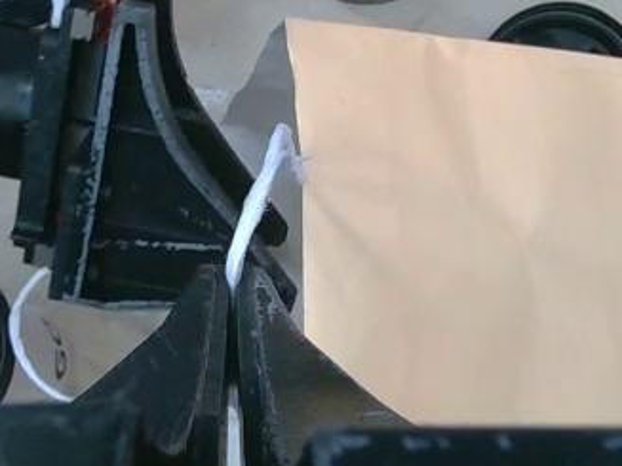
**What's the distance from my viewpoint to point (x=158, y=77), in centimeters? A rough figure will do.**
roughly 23 centimeters

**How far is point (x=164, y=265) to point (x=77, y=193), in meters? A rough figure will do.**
roughly 0.04 meters

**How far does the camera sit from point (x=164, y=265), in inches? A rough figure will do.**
roughly 10 inches

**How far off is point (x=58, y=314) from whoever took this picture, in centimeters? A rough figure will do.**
roughly 47 centimeters

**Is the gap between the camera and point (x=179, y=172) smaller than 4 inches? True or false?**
false

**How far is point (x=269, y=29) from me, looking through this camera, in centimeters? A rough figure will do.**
roughly 50 centimeters

